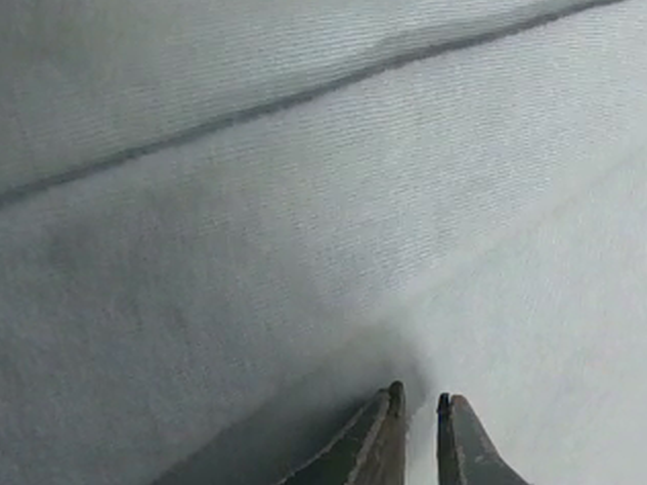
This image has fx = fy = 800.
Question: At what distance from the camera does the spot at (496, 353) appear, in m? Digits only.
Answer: 0.173

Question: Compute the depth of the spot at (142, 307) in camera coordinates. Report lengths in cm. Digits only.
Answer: 11.3

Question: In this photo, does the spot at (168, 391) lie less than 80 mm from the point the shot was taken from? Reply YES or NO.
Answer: NO

